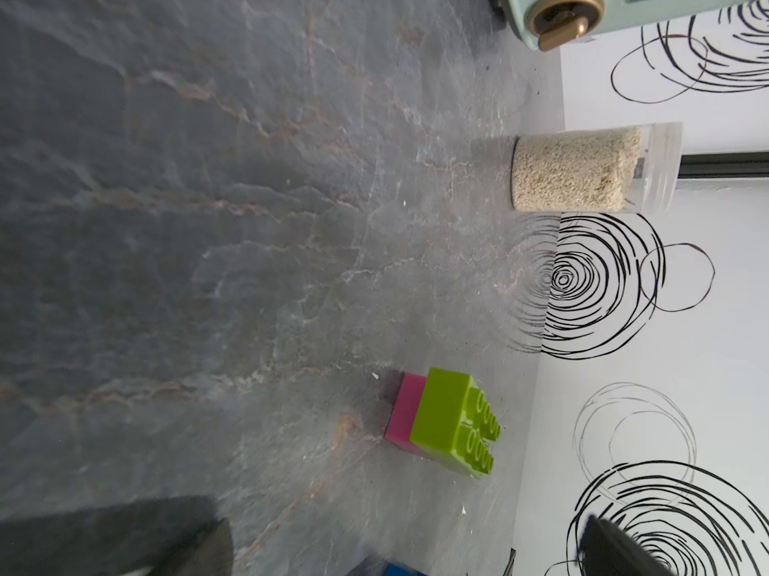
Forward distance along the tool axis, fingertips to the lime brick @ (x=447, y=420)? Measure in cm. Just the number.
5.9
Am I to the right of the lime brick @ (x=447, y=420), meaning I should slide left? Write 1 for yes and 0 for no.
0
